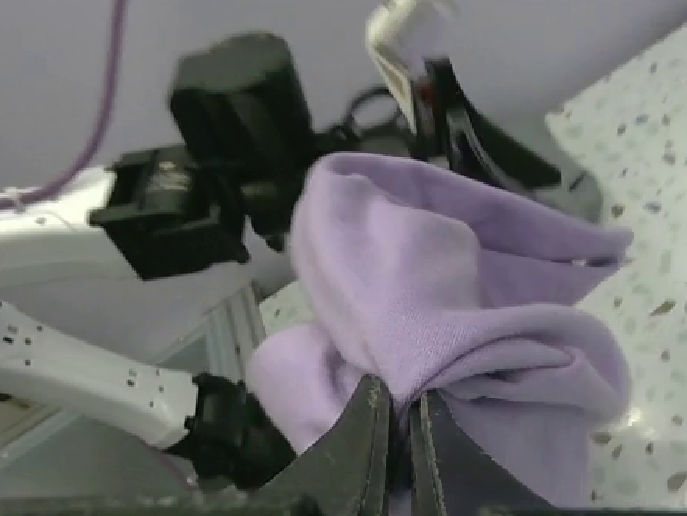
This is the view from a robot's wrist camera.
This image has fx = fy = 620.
In camera coordinates, point column 203, row 441 has a depth of 589 millimeters.
Between point column 541, row 334 and point column 125, row 490, the distance is 775 millimeters.
From where the picture was taken, point column 541, row 334 is about 139 millimeters away.
In this image, the depth of point column 521, row 166 is roughly 431 millimeters.
In this photo, of point column 125, row 490 and point column 676, row 236, the one closer to the camera is point column 676, row 236.
The extra depth of point column 602, row 139 over point column 556, row 348 is 606 millimeters.
The distance separating point column 676, row 236 and point column 521, row 166 is roughly 289 millimeters.
